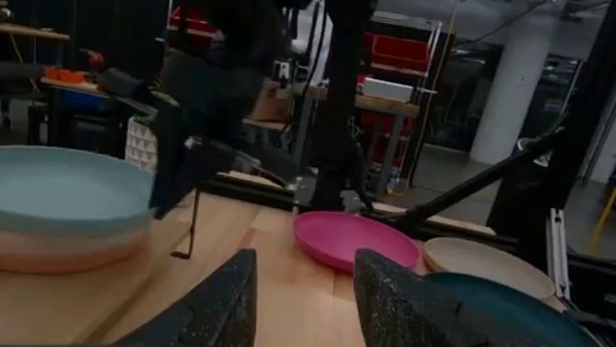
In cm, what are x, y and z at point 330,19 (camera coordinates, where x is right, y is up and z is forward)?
(3.2, 22.8, 63.3)

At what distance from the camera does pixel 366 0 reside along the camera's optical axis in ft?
1.977

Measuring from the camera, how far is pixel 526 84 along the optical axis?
4.900 meters

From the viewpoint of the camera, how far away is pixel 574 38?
15.859ft

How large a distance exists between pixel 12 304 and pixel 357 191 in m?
0.567

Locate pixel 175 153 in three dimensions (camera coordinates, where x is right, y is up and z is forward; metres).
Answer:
(-0.111, 0.016, 0.338)

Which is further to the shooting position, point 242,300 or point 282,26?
point 282,26

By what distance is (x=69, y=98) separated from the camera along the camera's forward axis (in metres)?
2.747

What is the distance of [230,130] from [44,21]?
4.544m

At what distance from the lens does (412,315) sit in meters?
0.072

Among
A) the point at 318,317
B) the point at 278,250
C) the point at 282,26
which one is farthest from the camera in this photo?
the point at 278,250

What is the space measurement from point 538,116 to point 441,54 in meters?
1.940

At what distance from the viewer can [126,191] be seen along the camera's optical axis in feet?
1.483

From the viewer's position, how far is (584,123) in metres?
0.671

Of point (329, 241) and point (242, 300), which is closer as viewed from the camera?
point (242, 300)

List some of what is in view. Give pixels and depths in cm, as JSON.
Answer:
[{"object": "tan plate", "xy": [23, 249], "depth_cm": 31.4}, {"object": "light blue plate", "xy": [44, 183], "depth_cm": 42.4}]

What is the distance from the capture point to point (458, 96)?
4998mm

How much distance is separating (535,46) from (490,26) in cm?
53.3
